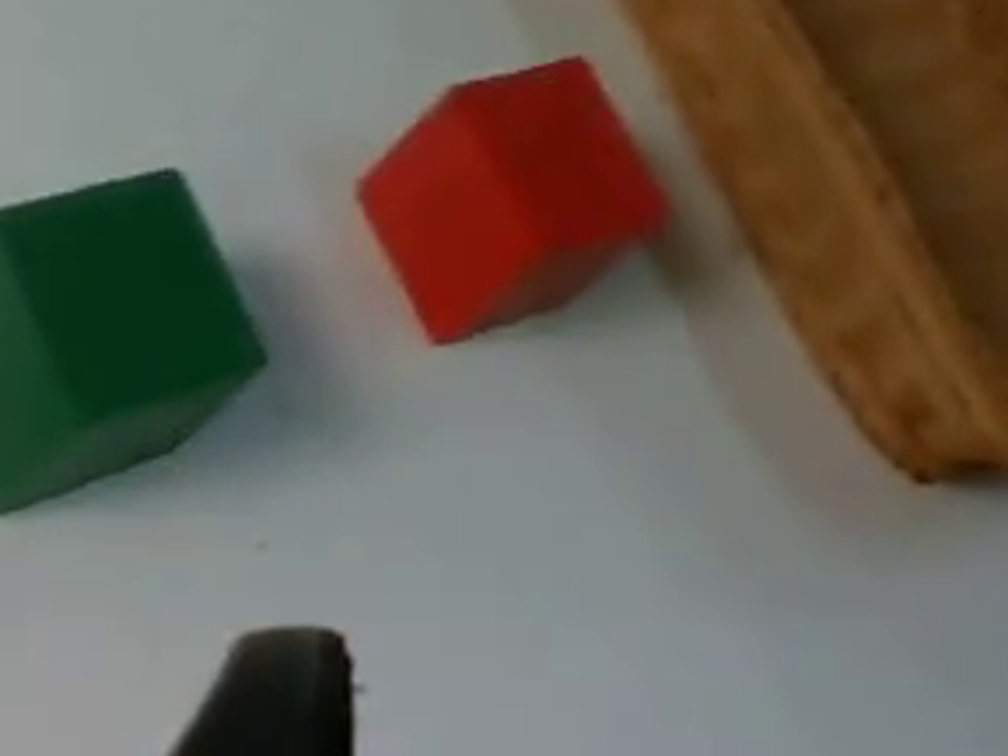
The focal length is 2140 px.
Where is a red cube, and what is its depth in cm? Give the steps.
Location: (505, 197)
Edges: (391, 257), (626, 131)
Apparent size = sqrt((626 - 391)^2 + (257 - 131)^2) = 267 px
Real size: about 6.9 cm
Depth = focal length * real size / apparent size = 2140 * 6.9 / 267 = 55.3 cm
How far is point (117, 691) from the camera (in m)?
0.46
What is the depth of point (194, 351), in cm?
45.1
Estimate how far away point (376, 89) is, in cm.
59.4
